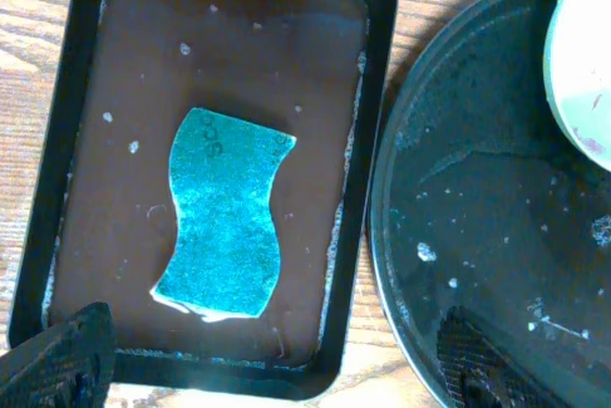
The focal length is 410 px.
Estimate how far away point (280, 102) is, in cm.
27.2
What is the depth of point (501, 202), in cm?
29.4
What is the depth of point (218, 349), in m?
0.262
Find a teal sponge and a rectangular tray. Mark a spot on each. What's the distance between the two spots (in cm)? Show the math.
Teal sponge: at (225, 212), depth ≈ 26.2 cm
Rectangular tray: at (62, 144), depth ≈ 23.6 cm
Gap across the image ≈ 10.0 cm
Depth gap = 26.2 − 23.6 = 2.6 cm
Total distance = √(gap across the image² + depth gap²) = √(10.0² + 2.6²) = 10.3 cm
